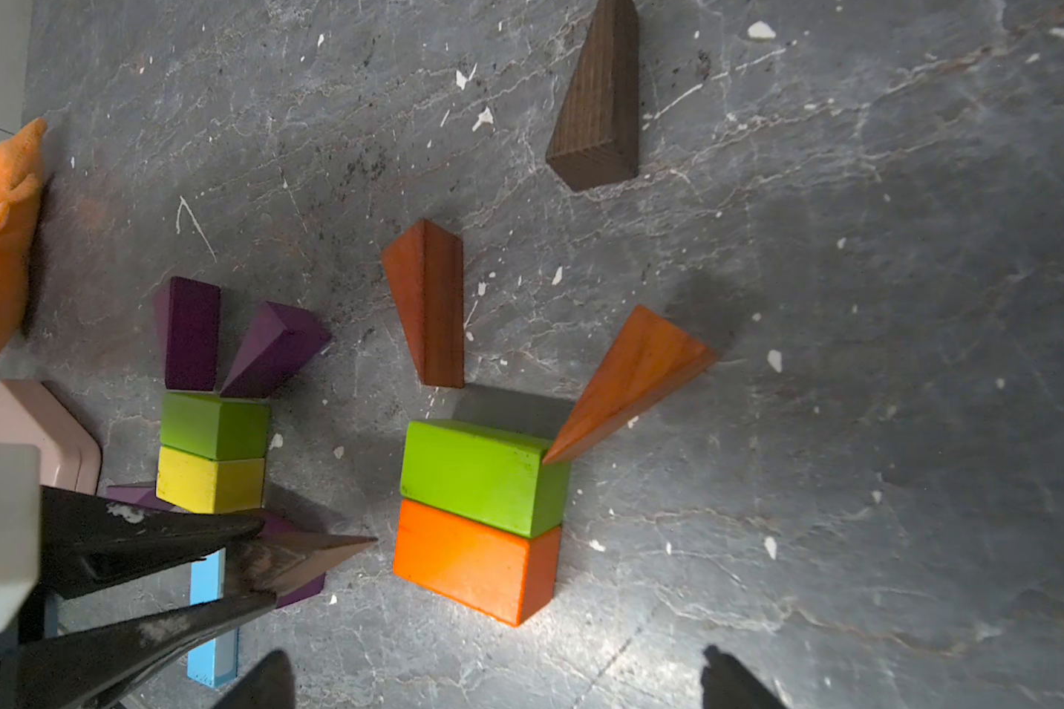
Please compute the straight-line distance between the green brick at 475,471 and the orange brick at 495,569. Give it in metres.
0.03 m

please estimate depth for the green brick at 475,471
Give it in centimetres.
19 cm

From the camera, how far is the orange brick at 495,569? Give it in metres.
0.18 m

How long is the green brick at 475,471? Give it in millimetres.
66 mm

